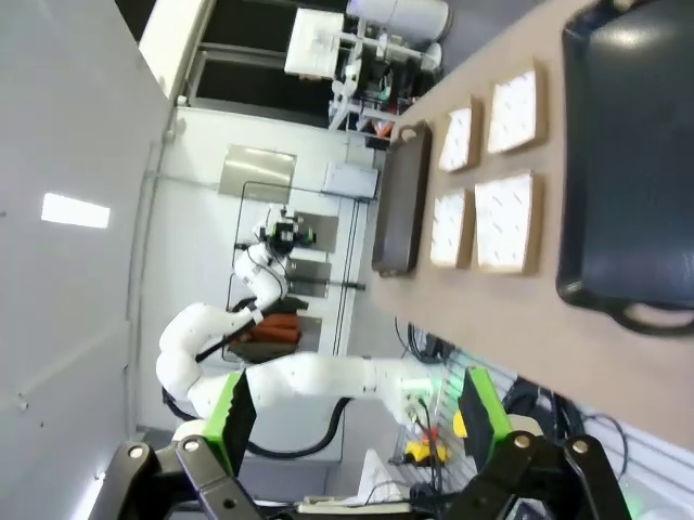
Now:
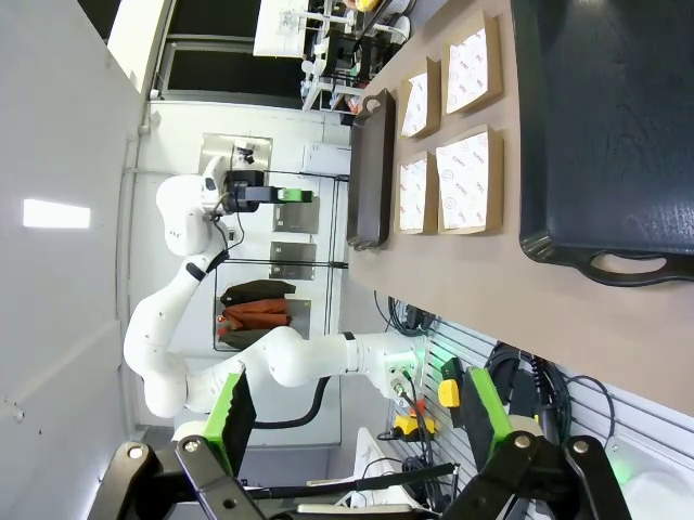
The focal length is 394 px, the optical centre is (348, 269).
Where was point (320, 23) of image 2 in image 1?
[353, 44]
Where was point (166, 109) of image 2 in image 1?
[192, 117]
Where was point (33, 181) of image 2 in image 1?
[56, 176]
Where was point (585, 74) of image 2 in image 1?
[629, 129]
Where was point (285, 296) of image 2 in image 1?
[297, 312]
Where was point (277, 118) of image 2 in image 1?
[302, 135]
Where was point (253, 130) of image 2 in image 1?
[277, 145]
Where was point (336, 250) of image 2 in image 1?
[351, 271]
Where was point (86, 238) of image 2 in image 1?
[103, 238]
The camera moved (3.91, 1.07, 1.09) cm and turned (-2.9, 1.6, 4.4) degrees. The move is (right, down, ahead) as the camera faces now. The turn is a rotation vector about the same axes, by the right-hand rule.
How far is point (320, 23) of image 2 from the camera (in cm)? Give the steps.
Same point in image 1: (353, 44)
Lens distortion: too large to triangulate
Estimated depth ≈ 294.2 cm
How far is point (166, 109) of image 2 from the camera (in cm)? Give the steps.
Same point in image 1: (192, 117)
Lens distortion: too large to triangulate
Estimated depth ≈ 389.1 cm
